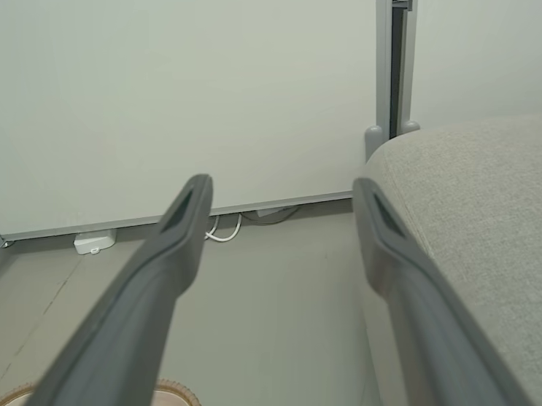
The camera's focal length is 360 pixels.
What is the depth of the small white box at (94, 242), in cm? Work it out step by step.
Real size ~ 9.6 cm
Endpoints: (75, 245), (114, 240)
Size in the image = sqrt((114 - 75)**2 + (245 - 240)**2) = 39 px
Distance from the camera = focal length * real size / size in the image = 360 * 9.6 / 39 = 88.6 cm
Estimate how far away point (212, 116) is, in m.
0.738
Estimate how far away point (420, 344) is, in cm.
6.1
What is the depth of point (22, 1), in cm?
61.5
